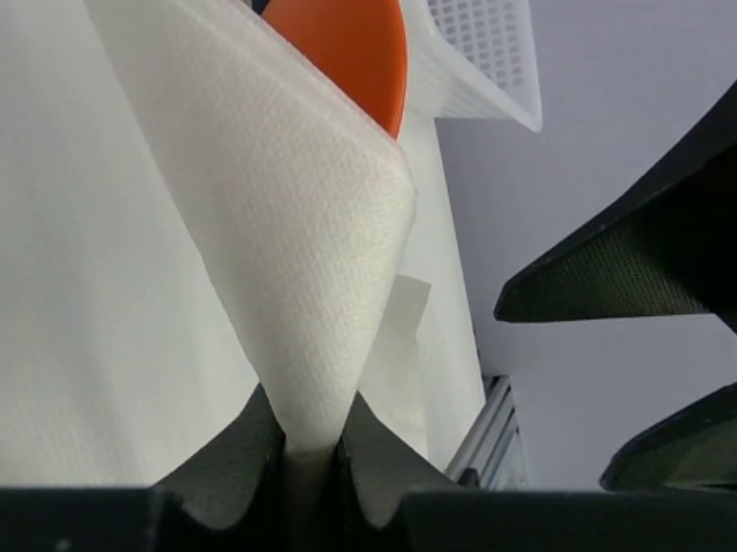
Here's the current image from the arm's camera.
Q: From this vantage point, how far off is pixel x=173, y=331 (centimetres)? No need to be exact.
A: 28cm
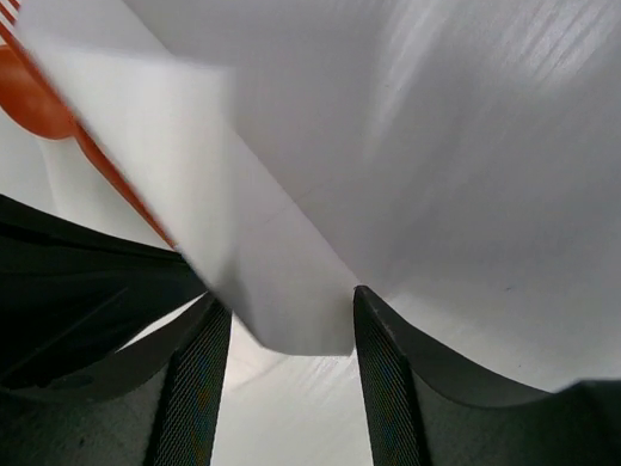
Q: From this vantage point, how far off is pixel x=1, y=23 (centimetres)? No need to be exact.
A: 17cm
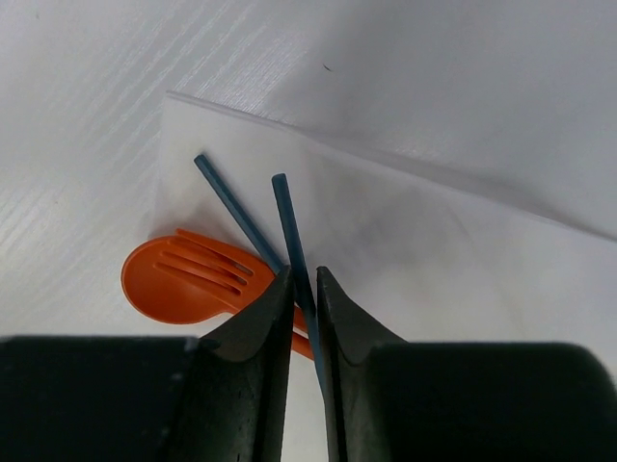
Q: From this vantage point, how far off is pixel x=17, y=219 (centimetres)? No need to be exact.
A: 16cm
